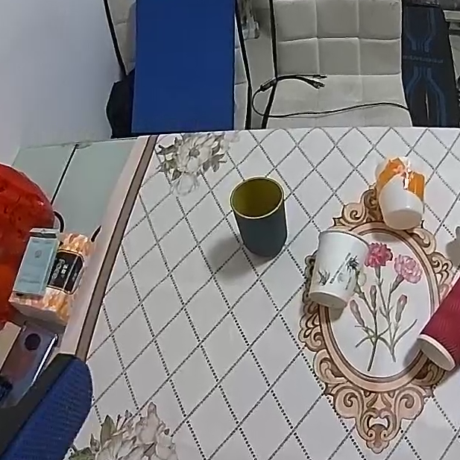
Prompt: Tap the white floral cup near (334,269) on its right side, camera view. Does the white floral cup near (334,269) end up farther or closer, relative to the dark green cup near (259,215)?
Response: closer

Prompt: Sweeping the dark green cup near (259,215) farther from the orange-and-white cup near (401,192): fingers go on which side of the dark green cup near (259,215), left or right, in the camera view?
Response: right

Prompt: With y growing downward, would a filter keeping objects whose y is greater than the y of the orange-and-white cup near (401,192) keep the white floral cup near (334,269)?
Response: yes

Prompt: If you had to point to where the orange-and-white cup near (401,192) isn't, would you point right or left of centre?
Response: left

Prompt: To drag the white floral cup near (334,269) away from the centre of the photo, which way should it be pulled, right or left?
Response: right

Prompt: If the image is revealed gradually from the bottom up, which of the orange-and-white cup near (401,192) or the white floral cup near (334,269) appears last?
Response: the orange-and-white cup

